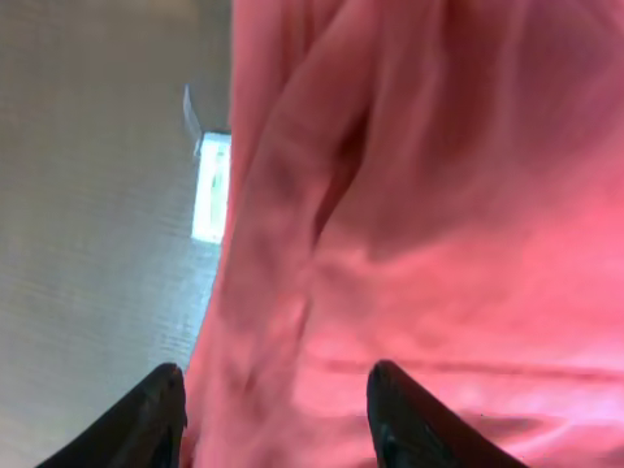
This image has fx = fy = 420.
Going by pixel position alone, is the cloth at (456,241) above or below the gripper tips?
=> above
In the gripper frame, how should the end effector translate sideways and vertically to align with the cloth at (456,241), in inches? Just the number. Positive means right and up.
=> +1.9, +0.9
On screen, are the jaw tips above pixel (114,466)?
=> yes
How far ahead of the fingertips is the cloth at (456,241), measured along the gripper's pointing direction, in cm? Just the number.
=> 2.8
